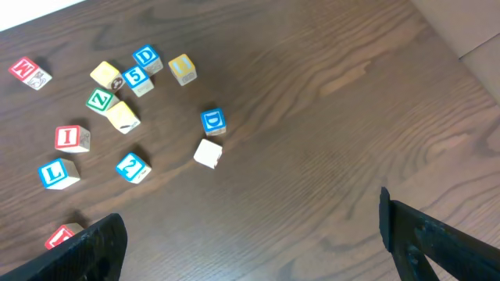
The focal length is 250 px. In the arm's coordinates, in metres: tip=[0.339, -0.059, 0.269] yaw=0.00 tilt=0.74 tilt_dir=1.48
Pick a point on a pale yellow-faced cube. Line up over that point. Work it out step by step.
Pale yellow-faced cube: pixel (120, 115)
Spot straight below the gripper: (232, 223)
Offset right in the picture ≈ -0.164 m
Offset up in the picture ≈ 0.145 m
Picture right, in the arm's axes = (cos(yaw), sin(yaw)) = (cos(0.00), sin(0.00)) = (1.000, 0.000)
Picture up, in the arm's axes = (-sin(yaw), cos(yaw)) = (0.000, 1.000)
Move = offset right × picture right + offset up × picture up = -0.164 × (1.000, 0.000) + 0.145 × (0.000, 1.000) = (-0.164, 0.145) m
New position = tip + move = (0.339, -0.059) + (-0.164, 0.145) = (0.175, 0.086) m
Distance to move = √((-0.164)² + 0.145²) = 0.219 m
Lined up to begin with (within 0.02 m)? 0.219 ≥ 0.02, so no
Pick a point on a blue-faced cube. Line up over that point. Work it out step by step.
Blue-faced cube: pixel (133, 168)
Spot straight below the gripper: (232, 223)
Offset right in the picture ≈ -0.137 m
Offset up in the picture ≈ 0.071 m
Picture right, in the arm's axes = (cos(yaw), sin(yaw)) = (cos(0.00), sin(0.00)) = (1.000, 0.000)
Picture up, in the arm's axes = (-sin(yaw), cos(yaw)) = (0.000, 1.000)
Move = offset right × picture right + offset up × picture up = -0.137 × (1.000, 0.000) + 0.071 × (0.000, 1.000) = (-0.137, 0.071) m
New position = tip + move = (0.339, -0.059) + (-0.137, 0.071) = (0.202, 0.012) m
Distance to move = √((-0.137)² + 0.071²) = 0.154 m
Lined up to begin with (within 0.02 m)? 0.154 ≥ 0.02, so no
